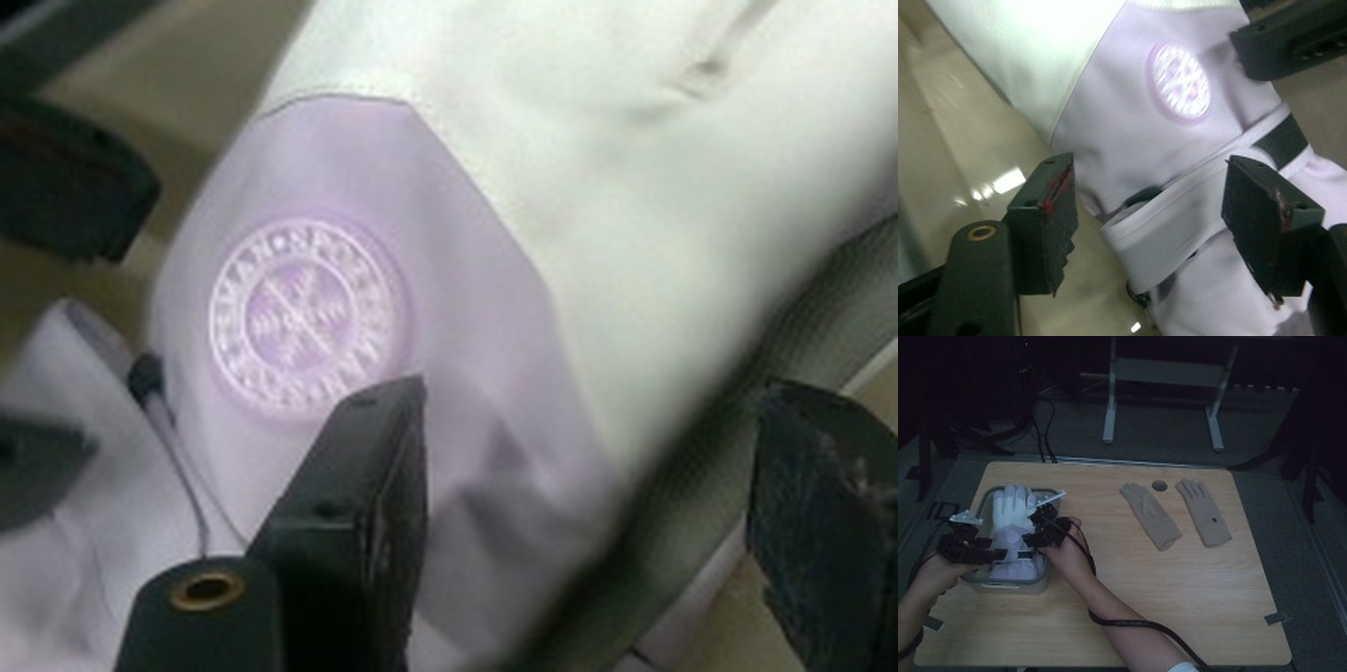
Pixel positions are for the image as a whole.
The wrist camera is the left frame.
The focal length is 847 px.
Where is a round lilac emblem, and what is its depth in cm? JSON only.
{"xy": [301, 317], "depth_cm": 11.1}
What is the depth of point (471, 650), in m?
0.12
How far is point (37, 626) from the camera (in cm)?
11.5
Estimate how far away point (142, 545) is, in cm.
10.9
